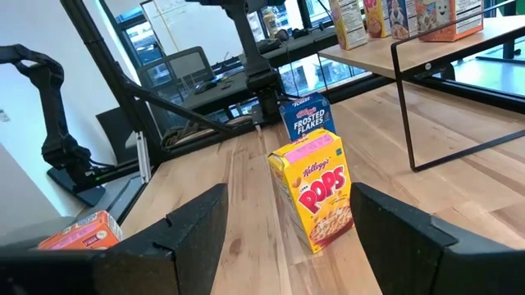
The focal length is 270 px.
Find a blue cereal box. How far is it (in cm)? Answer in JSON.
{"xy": [305, 113], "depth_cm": 41.7}
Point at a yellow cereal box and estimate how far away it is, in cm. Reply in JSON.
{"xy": [308, 168], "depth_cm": 27.2}
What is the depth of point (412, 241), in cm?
6.7
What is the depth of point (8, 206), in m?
2.568
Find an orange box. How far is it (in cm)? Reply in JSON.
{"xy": [95, 233], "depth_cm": 27.8}
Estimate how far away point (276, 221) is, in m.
0.383
